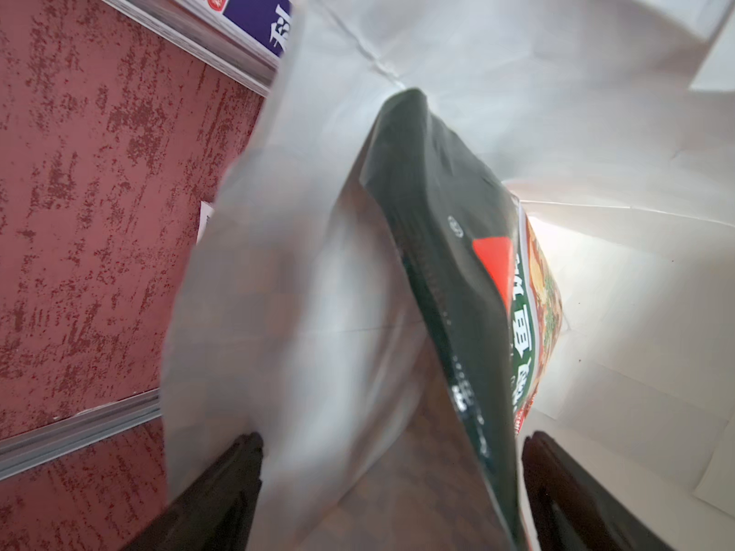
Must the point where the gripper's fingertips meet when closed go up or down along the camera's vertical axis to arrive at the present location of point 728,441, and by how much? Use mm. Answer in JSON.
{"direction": "down", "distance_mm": 66}

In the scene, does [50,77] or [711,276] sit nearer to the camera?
[711,276]

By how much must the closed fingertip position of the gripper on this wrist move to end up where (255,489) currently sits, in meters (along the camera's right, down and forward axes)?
(-0.041, 0.009, 0.000)

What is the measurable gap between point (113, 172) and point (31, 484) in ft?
1.30

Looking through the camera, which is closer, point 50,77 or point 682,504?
point 682,504

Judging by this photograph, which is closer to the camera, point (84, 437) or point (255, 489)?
point (255, 489)

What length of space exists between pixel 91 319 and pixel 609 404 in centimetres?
60.5

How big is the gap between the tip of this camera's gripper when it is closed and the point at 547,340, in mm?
153

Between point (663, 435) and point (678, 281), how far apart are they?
4.53 inches

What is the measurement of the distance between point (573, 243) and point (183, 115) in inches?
17.81

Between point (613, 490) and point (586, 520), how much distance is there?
0.27 m

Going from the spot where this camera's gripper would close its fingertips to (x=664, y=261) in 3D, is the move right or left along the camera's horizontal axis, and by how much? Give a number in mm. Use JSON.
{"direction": "right", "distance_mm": 225}

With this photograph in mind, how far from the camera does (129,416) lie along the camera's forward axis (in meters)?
0.54

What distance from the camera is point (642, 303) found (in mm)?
231

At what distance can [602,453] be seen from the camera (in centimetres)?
24.8

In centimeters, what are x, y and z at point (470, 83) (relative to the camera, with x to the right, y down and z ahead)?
(3.4, -5.9, 9.8)

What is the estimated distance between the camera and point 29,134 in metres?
0.31

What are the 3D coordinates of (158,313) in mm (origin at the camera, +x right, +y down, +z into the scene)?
(-327, 56, 518)

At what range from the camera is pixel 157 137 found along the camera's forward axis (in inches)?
15.27

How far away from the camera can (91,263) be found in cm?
40.8

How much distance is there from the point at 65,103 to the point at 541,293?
447 mm

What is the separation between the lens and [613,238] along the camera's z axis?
0.773 ft

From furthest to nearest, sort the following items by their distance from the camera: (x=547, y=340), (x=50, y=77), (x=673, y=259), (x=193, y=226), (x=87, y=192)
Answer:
(x=193, y=226) > (x=87, y=192) > (x=50, y=77) > (x=673, y=259) > (x=547, y=340)

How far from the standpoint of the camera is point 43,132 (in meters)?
0.32

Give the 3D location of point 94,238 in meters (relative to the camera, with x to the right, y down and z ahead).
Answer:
(-0.323, -0.042, 0.396)

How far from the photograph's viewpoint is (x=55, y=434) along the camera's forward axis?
0.48 metres

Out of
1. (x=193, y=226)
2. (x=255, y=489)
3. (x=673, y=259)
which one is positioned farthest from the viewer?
(x=193, y=226)
